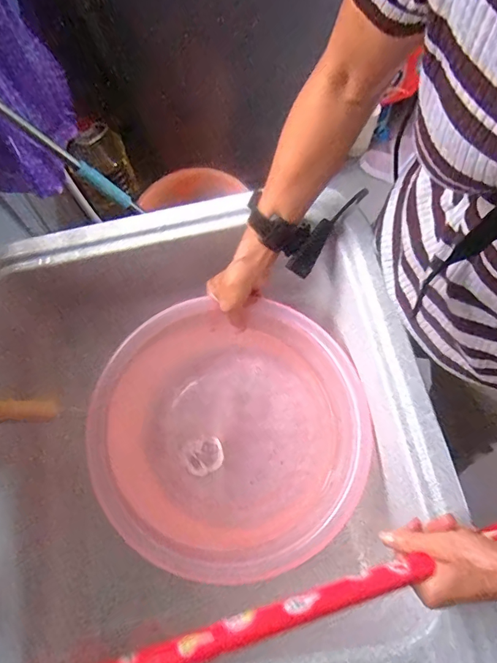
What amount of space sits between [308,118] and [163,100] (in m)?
1.047

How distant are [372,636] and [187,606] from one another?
244 mm

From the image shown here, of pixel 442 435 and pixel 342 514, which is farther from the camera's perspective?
pixel 342 514

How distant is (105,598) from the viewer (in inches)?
21.03

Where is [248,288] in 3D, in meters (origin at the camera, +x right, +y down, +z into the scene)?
(-0.001, -0.051, 0.544)

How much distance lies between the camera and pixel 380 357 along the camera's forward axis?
1.604 ft

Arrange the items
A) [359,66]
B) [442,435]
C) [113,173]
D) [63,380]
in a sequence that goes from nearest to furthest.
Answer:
[359,66] → [442,435] → [63,380] → [113,173]

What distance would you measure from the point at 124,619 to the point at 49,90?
0.833 metres

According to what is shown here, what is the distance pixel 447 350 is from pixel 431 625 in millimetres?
275

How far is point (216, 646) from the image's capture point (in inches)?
11.74

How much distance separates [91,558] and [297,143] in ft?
1.889

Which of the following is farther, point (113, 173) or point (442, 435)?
point (113, 173)

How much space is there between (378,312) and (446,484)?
192 mm

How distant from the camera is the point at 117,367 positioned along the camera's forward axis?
0.569 metres

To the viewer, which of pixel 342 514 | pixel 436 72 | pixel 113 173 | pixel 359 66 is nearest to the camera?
pixel 436 72

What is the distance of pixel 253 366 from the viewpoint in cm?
64.4

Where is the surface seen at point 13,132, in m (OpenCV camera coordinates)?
(-0.355, -0.297, 0.658)

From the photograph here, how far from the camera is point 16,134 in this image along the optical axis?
26.09 inches

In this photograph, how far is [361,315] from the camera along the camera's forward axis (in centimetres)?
51.1

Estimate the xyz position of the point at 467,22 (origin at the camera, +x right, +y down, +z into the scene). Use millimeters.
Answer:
(97, -137, 211)

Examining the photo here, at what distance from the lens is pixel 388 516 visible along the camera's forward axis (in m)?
0.517

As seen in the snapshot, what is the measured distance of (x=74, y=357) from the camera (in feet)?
2.052

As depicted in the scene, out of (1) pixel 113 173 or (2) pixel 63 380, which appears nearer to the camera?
(2) pixel 63 380
